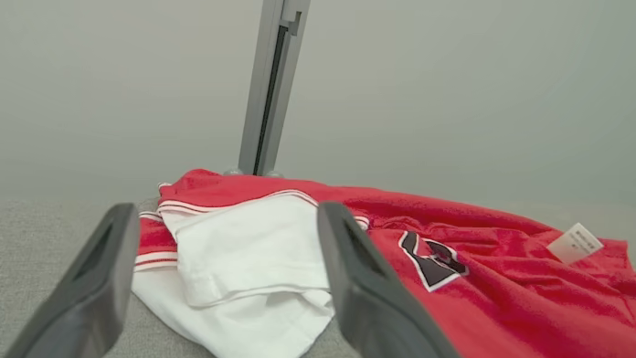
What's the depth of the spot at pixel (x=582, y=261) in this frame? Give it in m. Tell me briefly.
0.394 meters from the camera.
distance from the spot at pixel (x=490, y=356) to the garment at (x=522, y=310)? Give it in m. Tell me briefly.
The distance is about 0.044 meters.
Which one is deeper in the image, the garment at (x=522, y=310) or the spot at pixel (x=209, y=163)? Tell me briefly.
Probably the spot at pixel (x=209, y=163).
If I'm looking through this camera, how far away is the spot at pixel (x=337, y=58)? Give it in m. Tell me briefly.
Approximately 0.712 meters.
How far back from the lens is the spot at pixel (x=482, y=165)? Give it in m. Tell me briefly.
Roughly 0.920 meters from the viewpoint.
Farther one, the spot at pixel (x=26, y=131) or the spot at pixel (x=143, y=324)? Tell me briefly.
The more distant is the spot at pixel (x=26, y=131).
